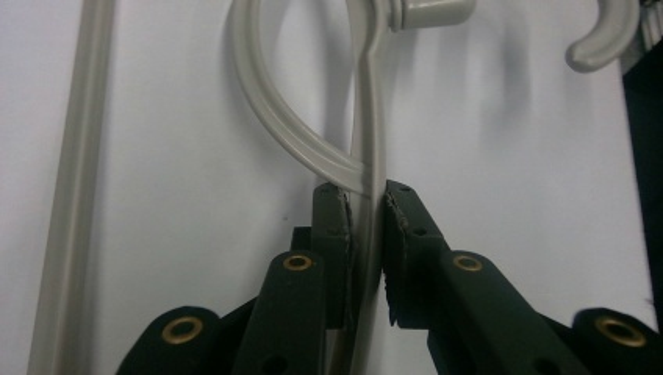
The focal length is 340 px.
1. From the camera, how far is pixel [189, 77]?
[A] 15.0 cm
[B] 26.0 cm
A
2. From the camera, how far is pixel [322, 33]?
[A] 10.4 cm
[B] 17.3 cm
B
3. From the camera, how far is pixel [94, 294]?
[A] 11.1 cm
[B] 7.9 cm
A
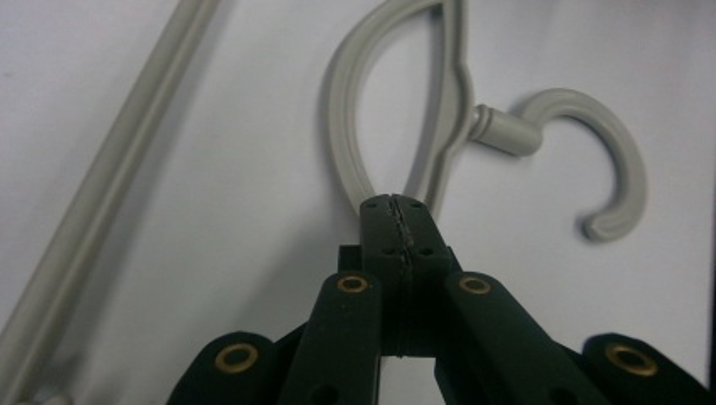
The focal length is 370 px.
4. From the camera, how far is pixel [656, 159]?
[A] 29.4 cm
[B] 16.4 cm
B
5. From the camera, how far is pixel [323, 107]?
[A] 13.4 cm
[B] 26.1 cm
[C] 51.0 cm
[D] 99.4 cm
A
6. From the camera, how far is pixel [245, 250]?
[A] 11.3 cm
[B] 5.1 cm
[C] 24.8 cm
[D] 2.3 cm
A
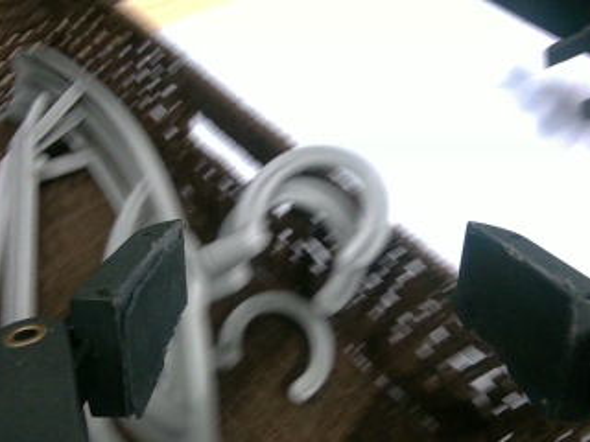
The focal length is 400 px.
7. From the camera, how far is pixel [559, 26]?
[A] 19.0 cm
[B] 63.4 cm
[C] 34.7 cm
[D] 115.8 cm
B
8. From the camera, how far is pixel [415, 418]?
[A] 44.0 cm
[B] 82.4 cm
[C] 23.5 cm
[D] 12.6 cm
C
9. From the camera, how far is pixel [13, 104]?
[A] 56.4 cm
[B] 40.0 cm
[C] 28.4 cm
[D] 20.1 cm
C
